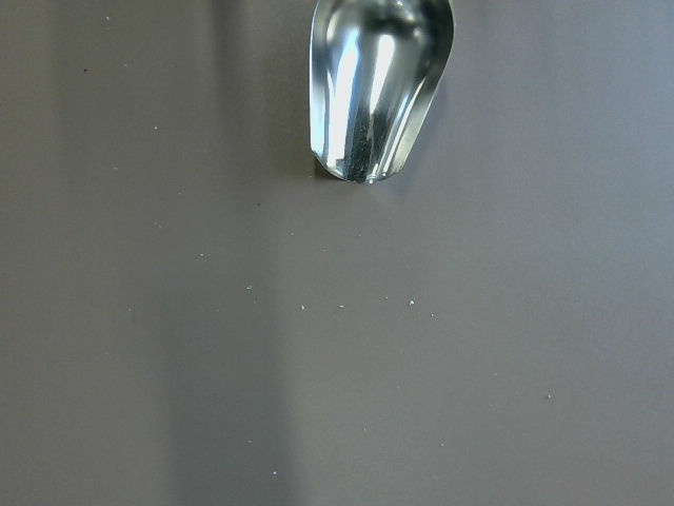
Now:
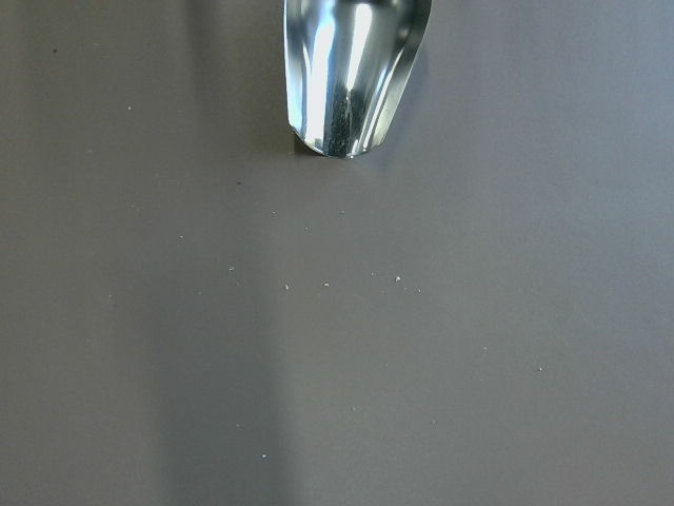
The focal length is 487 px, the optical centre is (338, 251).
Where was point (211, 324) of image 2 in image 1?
[227, 341]
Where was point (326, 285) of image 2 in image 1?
[342, 306]
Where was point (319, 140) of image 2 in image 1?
[339, 165]
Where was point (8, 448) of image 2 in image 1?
[24, 456]
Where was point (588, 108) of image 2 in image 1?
[602, 141]
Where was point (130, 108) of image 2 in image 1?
[155, 127]
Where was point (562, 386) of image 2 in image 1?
[571, 413]
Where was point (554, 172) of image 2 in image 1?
[567, 203]
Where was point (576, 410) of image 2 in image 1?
[584, 438]
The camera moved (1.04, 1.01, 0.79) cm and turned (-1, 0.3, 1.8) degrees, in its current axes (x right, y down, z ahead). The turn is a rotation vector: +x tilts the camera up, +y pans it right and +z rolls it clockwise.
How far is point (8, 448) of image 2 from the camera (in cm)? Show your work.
Match in image 1: (24, 456)
Lens distortion: small
Corrected for the turn = (24, 456) rotated by (1, -0.3, -1.8) degrees = (29, 456)
Parallax in x = 29 - 8 = 21 px
Pixels from centre = 29 - 338 = -309 px
Depth = (focal length * move right - pixels from centre * move ahead) / parallax = (487 * 1.04 - (-309) * 0.79) / 21 = (506.48 - (-244.11)) / 21 = 750.59 / 21 = 35.7 cm
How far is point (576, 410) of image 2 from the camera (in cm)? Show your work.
Match in image 1: (584, 438)
Lens distortion: small
Corrected for the turn = (584, 438) rotated by (1, -0.3, -1.8) degrees = (585, 420)
Parallax in y = 420 - 410 = 10 px
Pixels from centre = 420 - 251 = 169 px
Depth = (focal length * move down - pixels from centre * move ahead) / parallax = (487 * 1.01 - 169 * 0.79) / 10 = (491.87 - 133.51) / 10 = 358.36 / 10 = 35.8 cm
